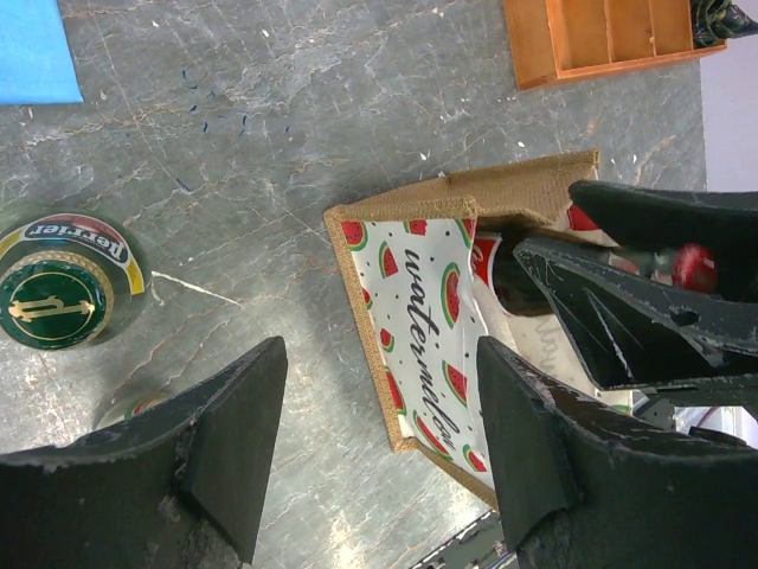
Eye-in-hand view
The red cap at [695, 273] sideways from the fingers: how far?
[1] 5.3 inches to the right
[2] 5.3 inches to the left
[1] 5.3 inches to the right

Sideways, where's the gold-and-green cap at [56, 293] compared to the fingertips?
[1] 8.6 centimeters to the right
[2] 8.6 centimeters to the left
[2] 8.6 centimeters to the left

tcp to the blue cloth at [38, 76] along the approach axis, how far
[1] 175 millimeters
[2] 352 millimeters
[1] 175 millimeters

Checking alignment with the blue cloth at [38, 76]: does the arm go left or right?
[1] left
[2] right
[1] left

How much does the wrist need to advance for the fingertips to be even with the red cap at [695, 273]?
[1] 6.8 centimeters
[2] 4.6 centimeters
[2] 4.6 centimeters

